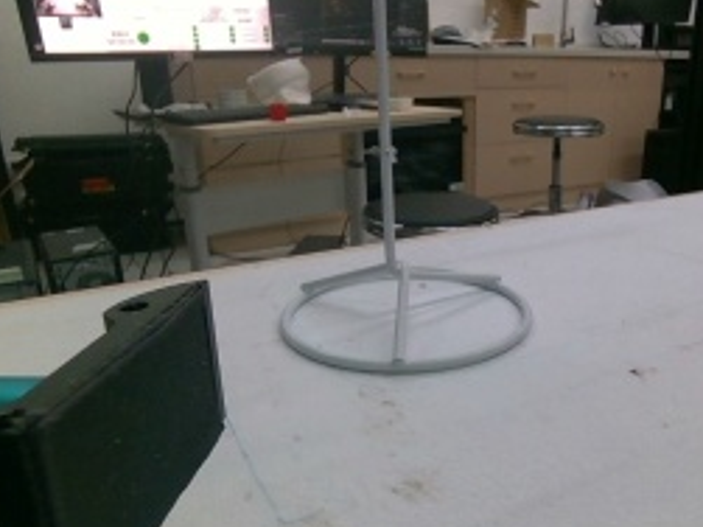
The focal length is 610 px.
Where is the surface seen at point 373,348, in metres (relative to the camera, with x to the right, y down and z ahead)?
(0.012, 0.043, 0.309)

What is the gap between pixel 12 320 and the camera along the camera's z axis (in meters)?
0.375

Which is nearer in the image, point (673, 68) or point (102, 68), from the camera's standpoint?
point (102, 68)

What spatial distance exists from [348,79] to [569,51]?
4.443 feet

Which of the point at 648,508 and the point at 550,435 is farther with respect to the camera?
the point at 550,435

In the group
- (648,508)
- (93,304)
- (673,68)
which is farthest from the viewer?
(673,68)

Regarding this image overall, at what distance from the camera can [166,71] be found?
176.3 cm

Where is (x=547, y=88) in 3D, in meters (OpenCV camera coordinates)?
(0.973, -0.869, 2.914)

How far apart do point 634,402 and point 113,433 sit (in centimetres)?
22.5

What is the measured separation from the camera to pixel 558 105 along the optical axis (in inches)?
116.61

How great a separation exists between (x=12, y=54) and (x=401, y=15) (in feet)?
5.915

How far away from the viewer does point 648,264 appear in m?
0.403

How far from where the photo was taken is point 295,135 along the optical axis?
58.82 inches

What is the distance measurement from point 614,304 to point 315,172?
68.24 inches

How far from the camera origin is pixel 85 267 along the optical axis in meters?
1.619

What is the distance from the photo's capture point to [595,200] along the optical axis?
2.447 metres

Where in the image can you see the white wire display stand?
(404,318)

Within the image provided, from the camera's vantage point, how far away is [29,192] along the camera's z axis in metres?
2.589
